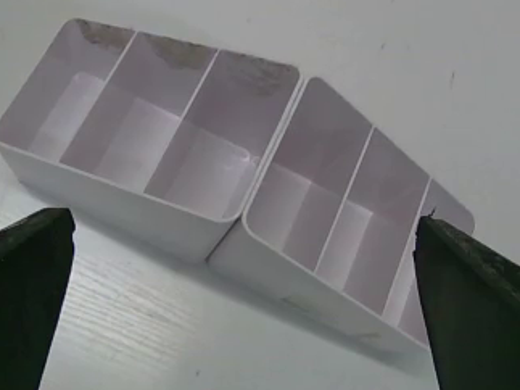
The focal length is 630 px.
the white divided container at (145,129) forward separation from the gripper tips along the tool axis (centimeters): 21.2
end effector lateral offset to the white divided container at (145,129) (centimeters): left 7.9
